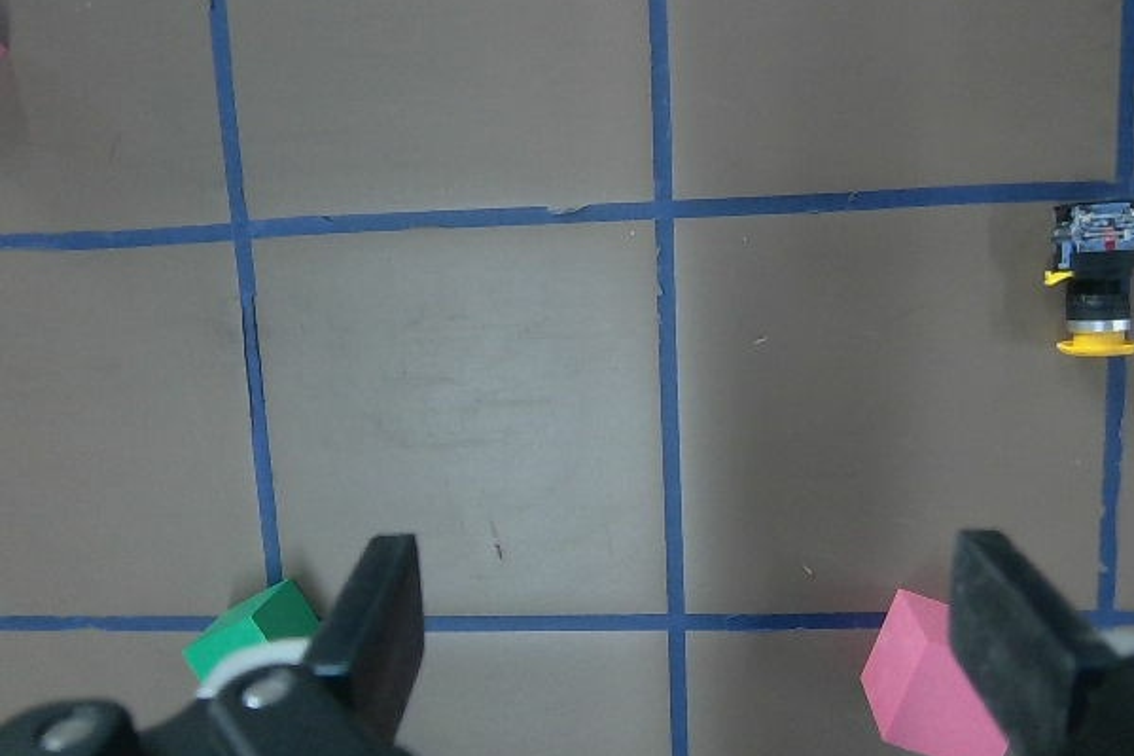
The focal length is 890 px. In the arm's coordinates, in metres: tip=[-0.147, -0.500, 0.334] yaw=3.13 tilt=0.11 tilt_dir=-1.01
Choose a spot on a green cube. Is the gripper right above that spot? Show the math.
Green cube: at (279, 612)
Going straight down, the gripper lands at: (691, 336)
Offset right in the picture ~ -0.237 m
Offset up in the picture ~ -0.156 m
Picture right, in the arm's axes = (cos(yaw), sin(yaw)) = (cos(3.13), sin(3.13)) = (-1.000, 0.012)
Picture up, in the arm's axes = (-sin(yaw), cos(yaw)) = (-0.012, -1.000)
Move = offset right * picture right + offset up * picture up = -0.237 * (-1.000, 0.012) + (-0.156) * (-0.012, -1.000) = (0.239, 0.153) m
New position = tip + move = (-0.147, -0.500) + (0.239, 0.153) = (0.092, -0.347) m
Length of the move = sqrt(0.239**2 + 0.153**2) = 0.284 m
Lined up (within 0.02 m)? 0.284 >= 0.02, so no
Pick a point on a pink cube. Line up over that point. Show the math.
Pink cube: at (928, 707)
Going straight down, the gripper lands at: (691, 336)
Offset right in the picture ~ 0.118 m
Offset up in the picture ~ -0.184 m
Picture right, in the arm's axes = (cos(yaw), sin(yaw)) = (cos(3.13), sin(3.13)) = (-1.000, 0.012)
Picture up, in the arm's axes = (-sin(yaw), cos(yaw)) = (-0.012, -1.000)
Move = offset right * picture right + offset up * picture up = 0.118 * (-1.000, 0.012) + (-0.184) * (-0.012, -1.000) = (-0.116, 0.185) m
New position = tip + move = (-0.147, -0.500) + (-0.116, 0.185) = (-0.263, -0.315) m
Length of the move = sqrt((-0.116)**2 + 0.185**2) = 0.218 m
Already lined up (within 0.02 m)? 0.218 >= 0.02, so no
